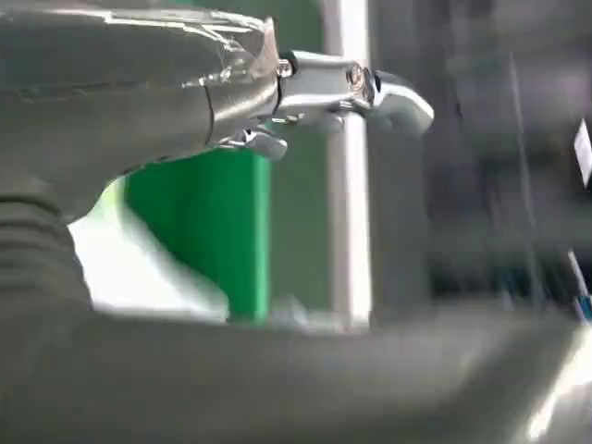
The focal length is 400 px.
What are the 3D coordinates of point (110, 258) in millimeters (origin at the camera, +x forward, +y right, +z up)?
(246, -109, -22)

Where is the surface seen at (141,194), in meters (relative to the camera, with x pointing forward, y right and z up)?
(0.361, -0.133, 0.024)

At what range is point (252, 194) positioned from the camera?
364 millimetres

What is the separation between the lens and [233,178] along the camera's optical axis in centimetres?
37.4

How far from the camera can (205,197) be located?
0.386 metres

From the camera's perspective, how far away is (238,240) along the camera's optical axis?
1.201 ft

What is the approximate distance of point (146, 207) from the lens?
365 mm

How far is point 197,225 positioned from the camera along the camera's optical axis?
38.6 centimetres

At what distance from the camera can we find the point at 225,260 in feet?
1.213

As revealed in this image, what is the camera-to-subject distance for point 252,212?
0.363 m

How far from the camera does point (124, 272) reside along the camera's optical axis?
10.00 inches
